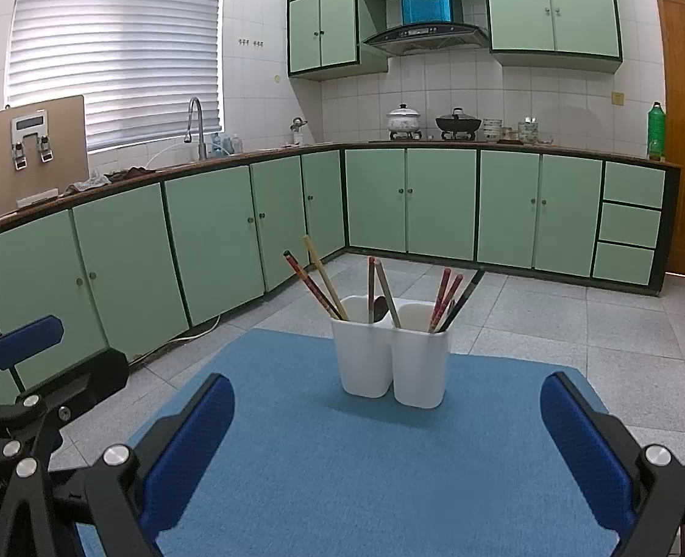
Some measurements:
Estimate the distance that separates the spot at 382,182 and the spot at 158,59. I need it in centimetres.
165.0
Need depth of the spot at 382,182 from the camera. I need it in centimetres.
238.5
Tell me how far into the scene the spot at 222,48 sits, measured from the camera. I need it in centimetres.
206.7
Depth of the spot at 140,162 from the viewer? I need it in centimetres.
180.3
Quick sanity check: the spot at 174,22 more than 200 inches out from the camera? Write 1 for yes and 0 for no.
0
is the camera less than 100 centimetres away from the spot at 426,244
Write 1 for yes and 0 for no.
0
